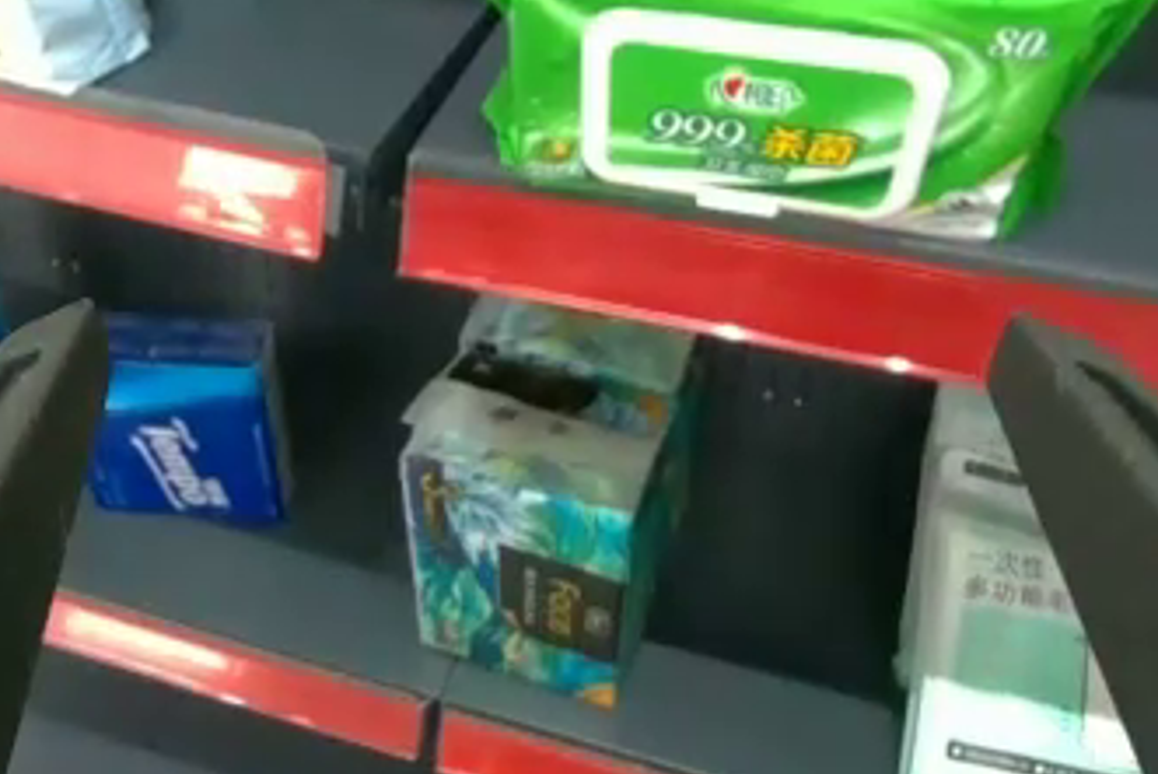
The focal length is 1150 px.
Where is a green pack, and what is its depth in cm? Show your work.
Position in the image: (795, 50)
Endpoints: (509, 39), (1092, 74)
Span in pixels = sqrt((1092 - 509)^2 + (74 - 39)^2) = 584 px
Actual span ≈ 19.2 cm
Depth = focal length * actual span / span in pixels = 1150 * 19.2 / 584 = 37.8 cm
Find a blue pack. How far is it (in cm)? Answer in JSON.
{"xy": [187, 457], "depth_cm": 86.5}
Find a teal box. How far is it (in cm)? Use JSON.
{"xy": [547, 457], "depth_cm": 65.6}
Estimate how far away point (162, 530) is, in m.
0.90
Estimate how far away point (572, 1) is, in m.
0.39
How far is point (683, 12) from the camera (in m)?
0.38
